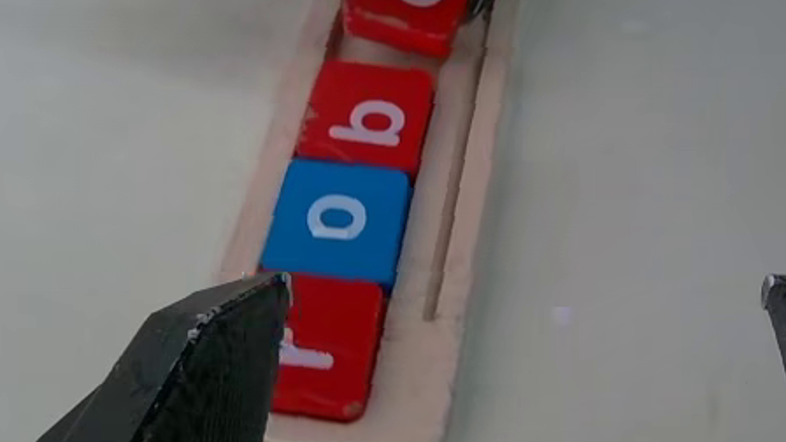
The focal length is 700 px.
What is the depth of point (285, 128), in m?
0.189
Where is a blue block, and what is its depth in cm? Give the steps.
Pixel: (339, 216)
Opposite edges: (276, 210), (403, 231)
Size in pixels = sqrt((403 - 276)^2 + (231 - 210)^2) = 129 px
True size ≈ 3.2 cm
Depth = focal length * true size / size in pixels = 700 * 3.2 / 129 = 17.4 cm
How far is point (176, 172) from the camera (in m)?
0.183
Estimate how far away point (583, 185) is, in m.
0.185
